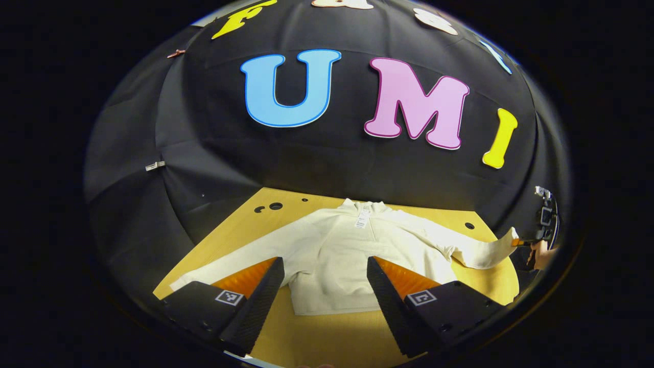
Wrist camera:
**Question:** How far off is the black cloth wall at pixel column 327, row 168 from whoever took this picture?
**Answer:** I'd estimate 58.8 centimeters.

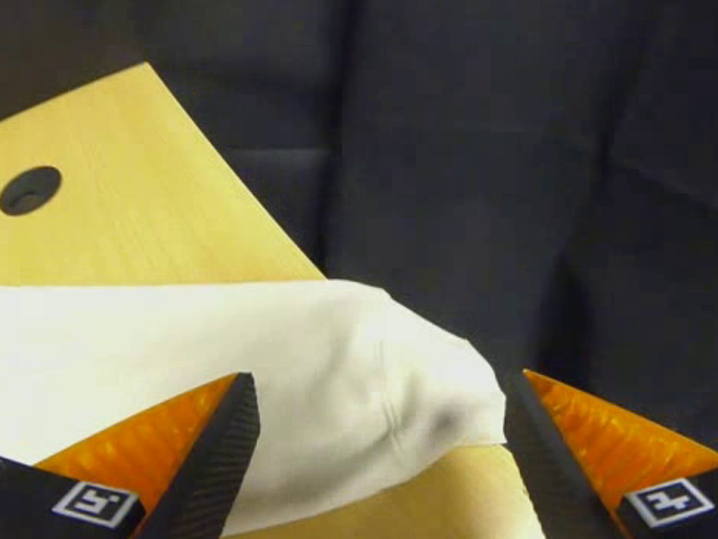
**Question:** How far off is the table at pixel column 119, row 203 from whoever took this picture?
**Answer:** I'd estimate 27.0 centimeters.

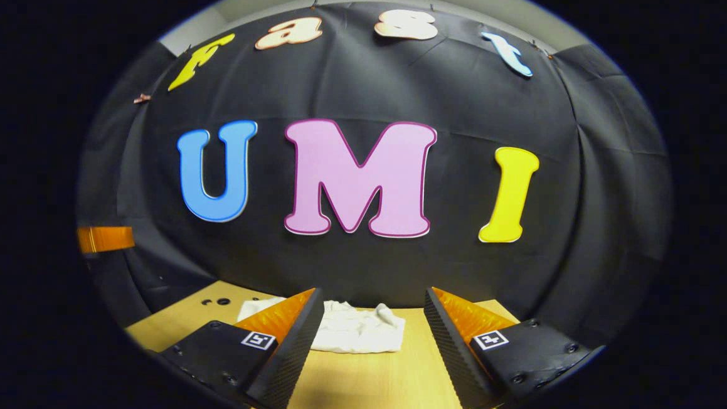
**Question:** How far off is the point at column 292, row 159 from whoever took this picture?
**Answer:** I'd estimate 47.2 centimeters.

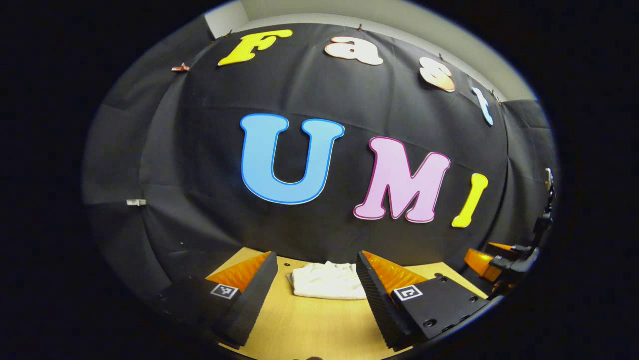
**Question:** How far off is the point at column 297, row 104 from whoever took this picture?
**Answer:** I'd estimate 43.7 centimeters.

